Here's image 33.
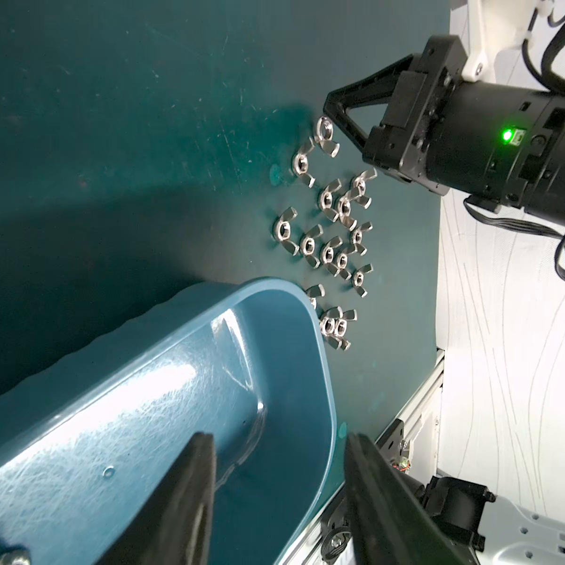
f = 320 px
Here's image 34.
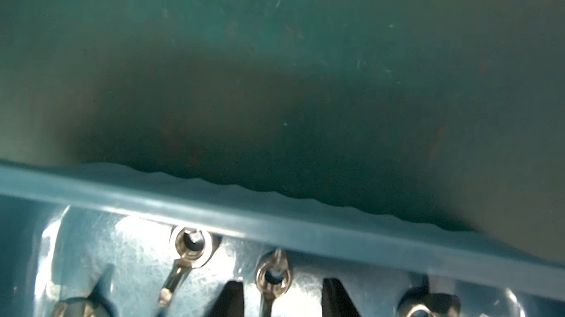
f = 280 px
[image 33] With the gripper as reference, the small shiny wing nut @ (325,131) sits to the right.
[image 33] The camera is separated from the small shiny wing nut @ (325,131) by 27 centimeters.
